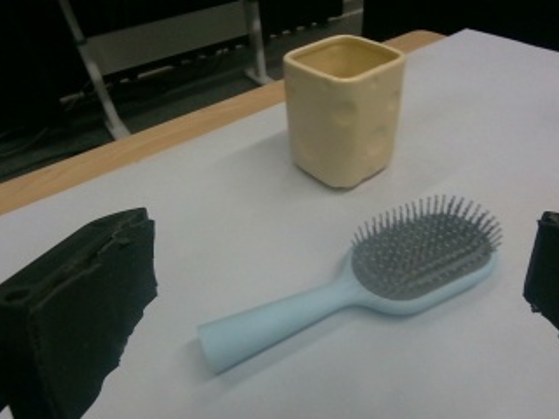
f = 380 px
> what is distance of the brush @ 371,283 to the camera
About 252 millimetres from the camera.
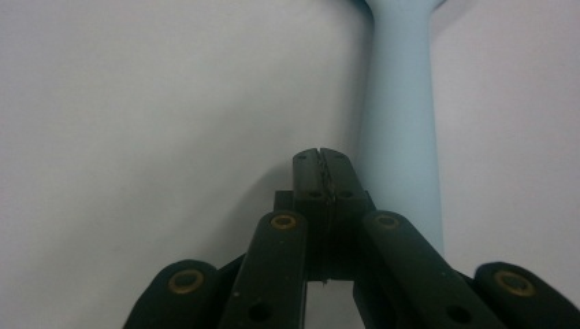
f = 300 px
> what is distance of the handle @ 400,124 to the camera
About 97 millimetres from the camera.
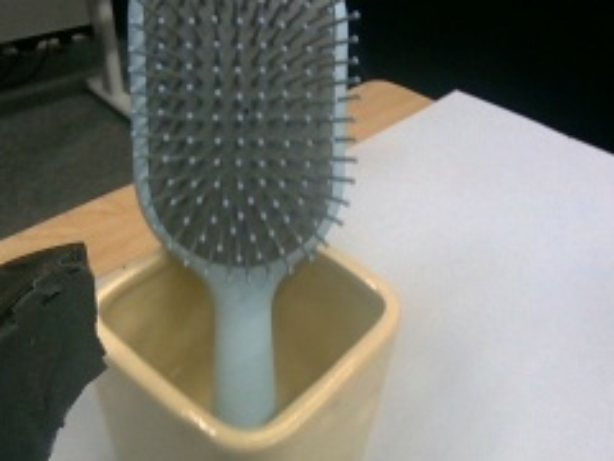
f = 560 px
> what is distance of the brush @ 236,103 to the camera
About 168 millimetres from the camera.
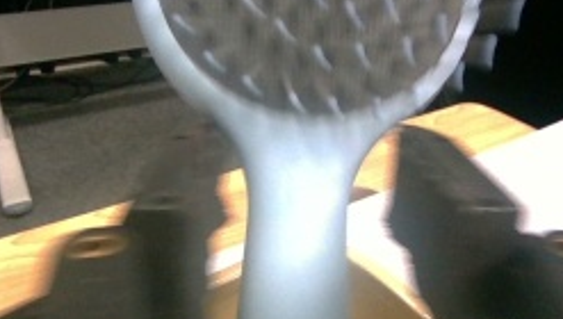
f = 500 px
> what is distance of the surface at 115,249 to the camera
About 71 millimetres from the camera.
